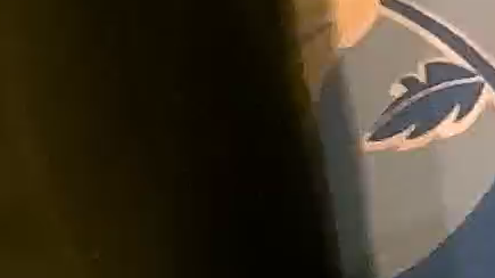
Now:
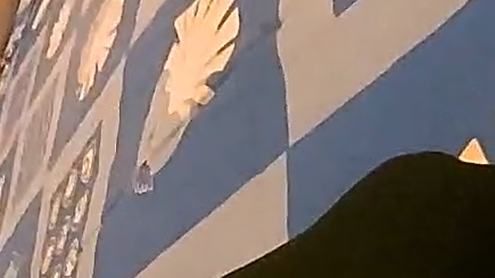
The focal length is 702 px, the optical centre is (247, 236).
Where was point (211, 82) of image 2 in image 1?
out of view
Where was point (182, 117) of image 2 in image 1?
out of view
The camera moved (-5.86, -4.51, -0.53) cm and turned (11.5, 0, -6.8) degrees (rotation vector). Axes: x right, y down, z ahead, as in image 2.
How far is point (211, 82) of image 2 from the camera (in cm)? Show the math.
Same point in image 1: out of view, so can't triangulate
Estimated depth ≈ 39.2 cm
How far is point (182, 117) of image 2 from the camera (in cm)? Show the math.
Same point in image 1: out of view, so can't triangulate
Estimated depth ≈ 41.3 cm
